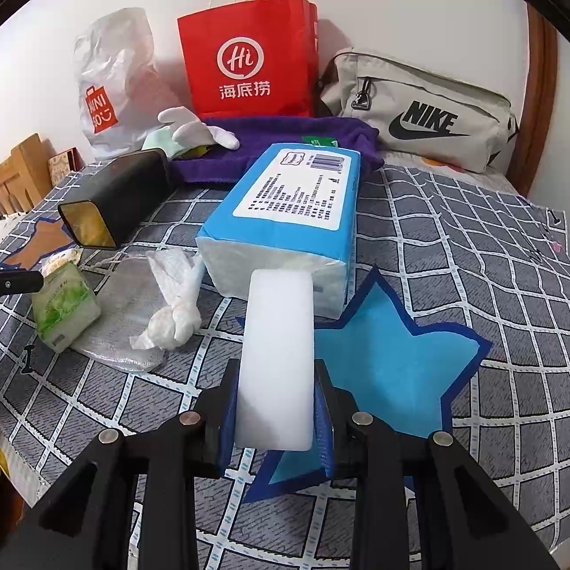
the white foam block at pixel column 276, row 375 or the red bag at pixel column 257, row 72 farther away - the red bag
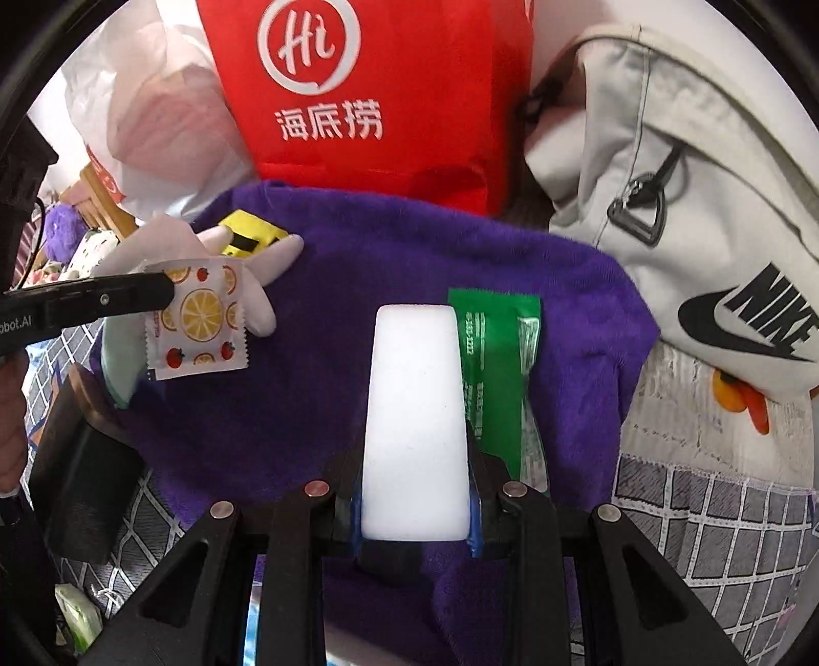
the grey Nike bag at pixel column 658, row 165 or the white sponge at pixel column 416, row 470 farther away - the grey Nike bag
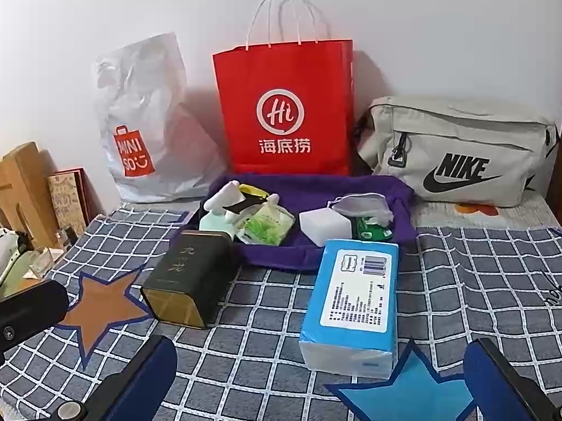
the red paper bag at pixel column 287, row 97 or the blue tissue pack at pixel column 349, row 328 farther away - the red paper bag
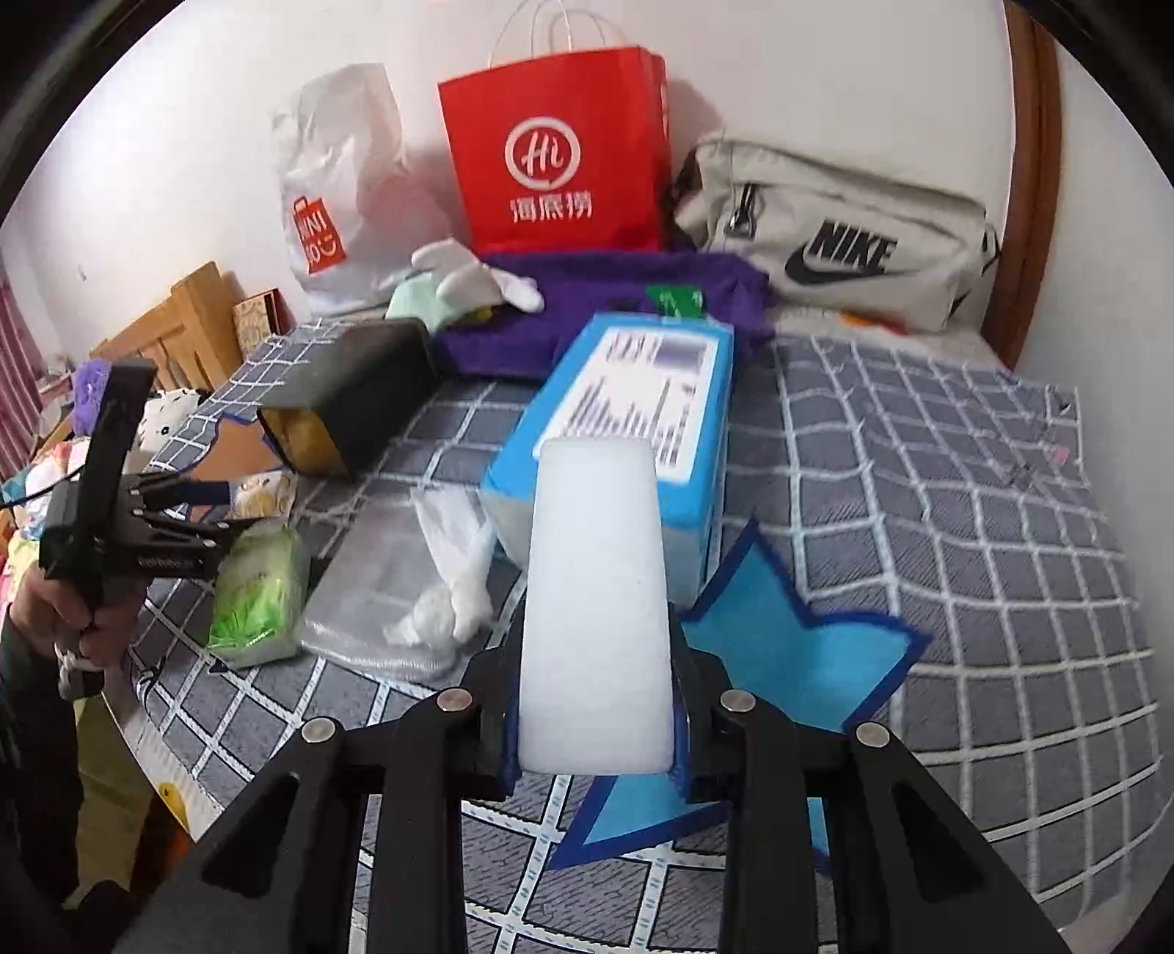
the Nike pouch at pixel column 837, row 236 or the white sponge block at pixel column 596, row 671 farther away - the Nike pouch
